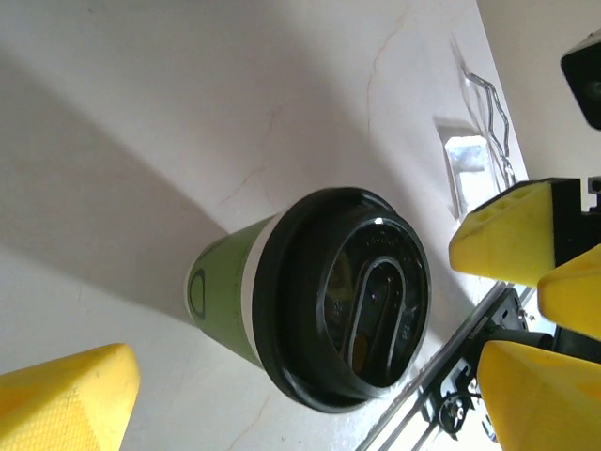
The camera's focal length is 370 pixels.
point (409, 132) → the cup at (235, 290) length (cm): 29.5
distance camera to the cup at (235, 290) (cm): 14.6
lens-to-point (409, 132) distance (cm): 37.7
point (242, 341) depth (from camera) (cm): 14.5
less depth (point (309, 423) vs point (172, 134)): point (172, 134)
